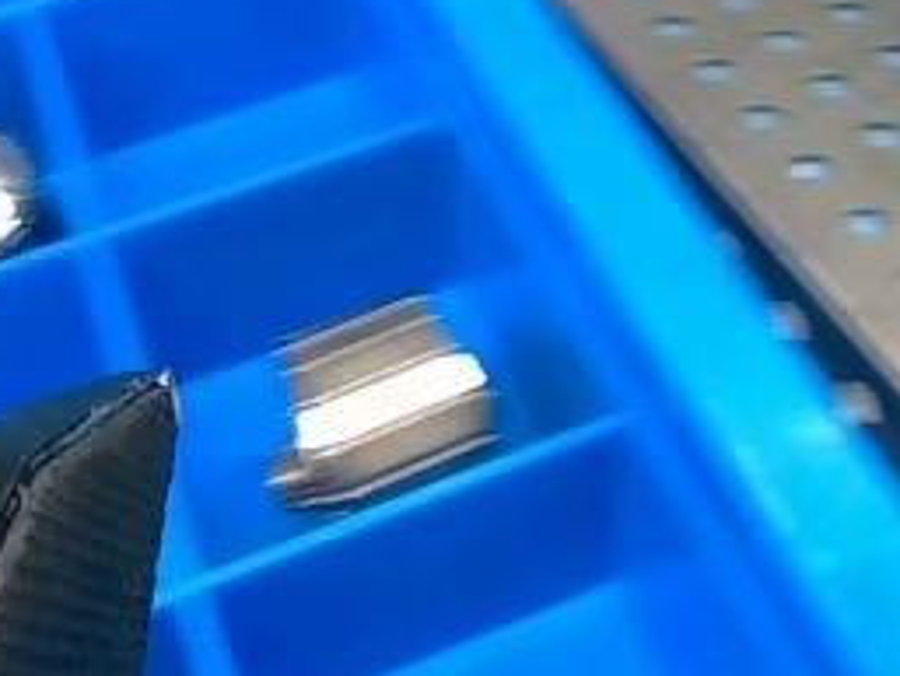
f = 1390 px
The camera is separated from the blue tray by 15.8 cm.
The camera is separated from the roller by 16.0 cm.
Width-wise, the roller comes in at 2.3 cm.
